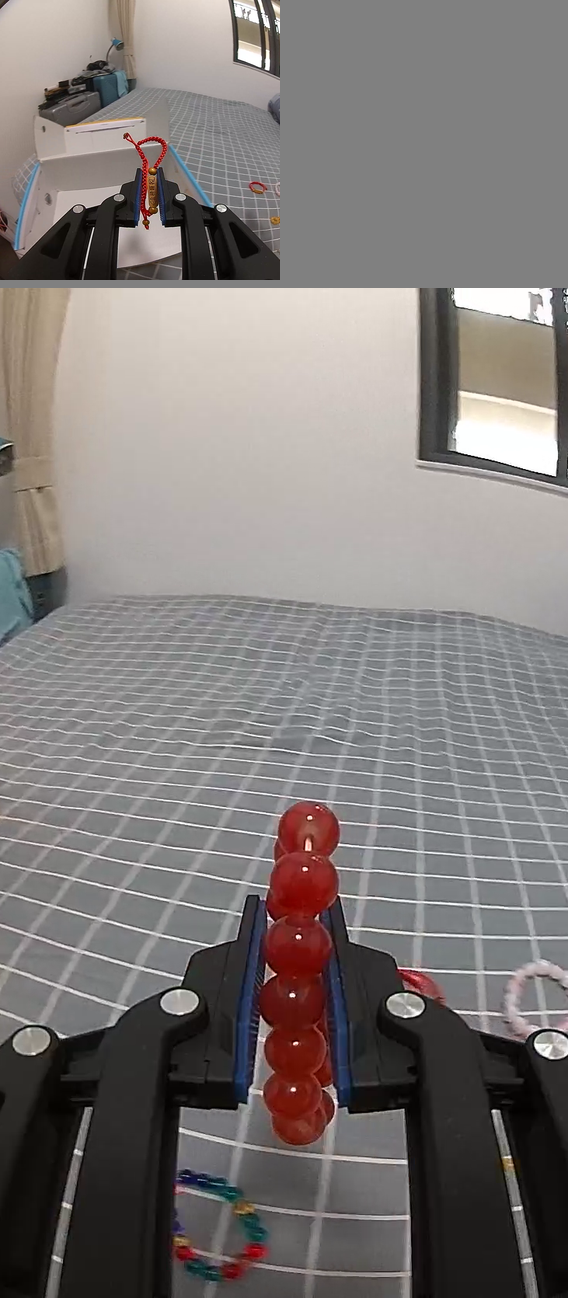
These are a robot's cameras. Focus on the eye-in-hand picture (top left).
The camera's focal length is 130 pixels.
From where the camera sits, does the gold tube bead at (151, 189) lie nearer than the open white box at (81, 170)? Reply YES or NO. YES
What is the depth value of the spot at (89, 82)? about 95.2 centimeters
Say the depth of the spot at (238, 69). about 81.7 centimeters
